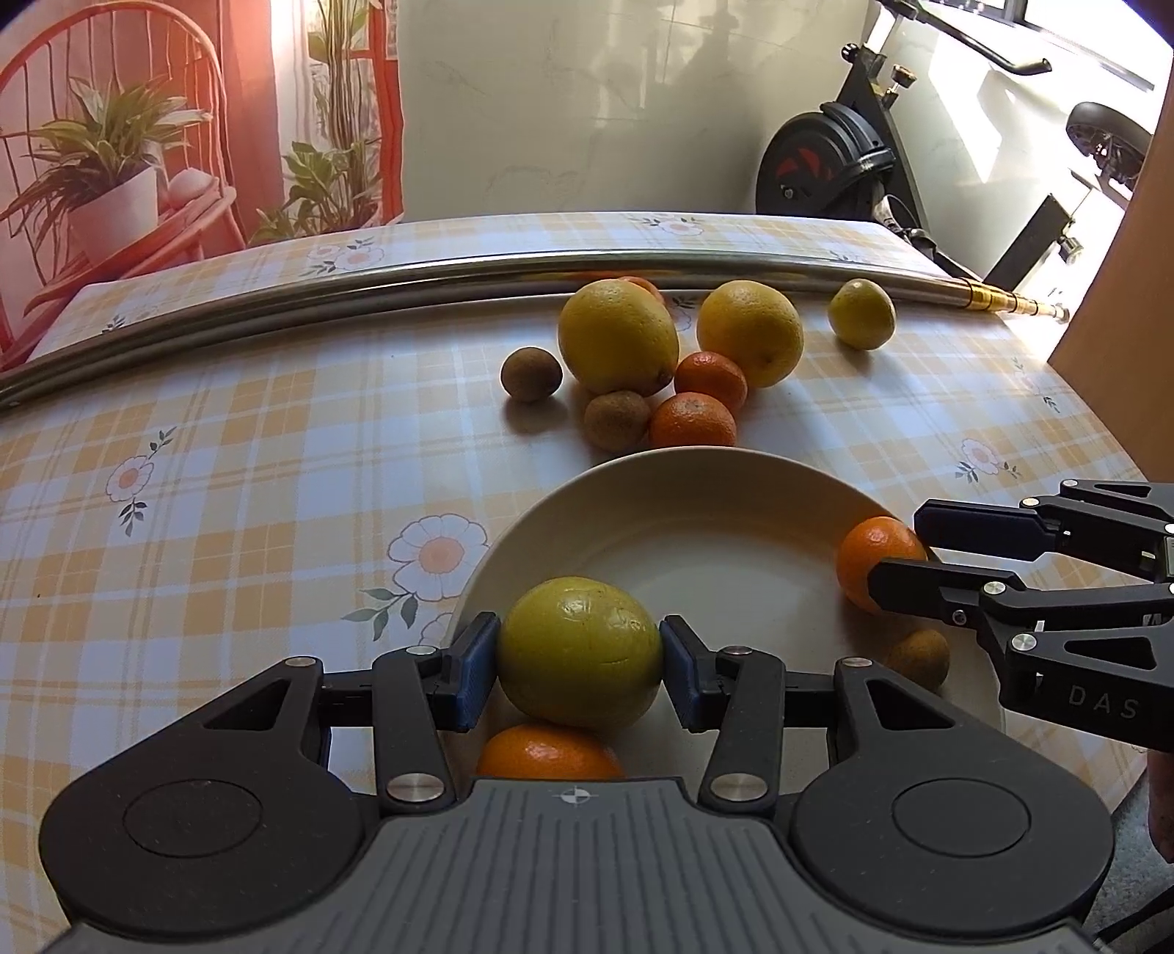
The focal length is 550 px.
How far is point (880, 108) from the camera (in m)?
0.803
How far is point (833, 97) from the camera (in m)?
1.172
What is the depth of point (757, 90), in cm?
114.8
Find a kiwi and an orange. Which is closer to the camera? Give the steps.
Kiwi: pixel (532, 372), depth ≈ 25.1 cm
Orange: pixel (878, 538), depth ≈ 17.3 cm
Depths: 17.3 < 25.1
Answer: orange
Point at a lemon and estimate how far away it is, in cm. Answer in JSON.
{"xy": [748, 323], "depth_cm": 25.1}
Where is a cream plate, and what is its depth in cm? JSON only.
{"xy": [727, 538], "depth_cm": 21.3}
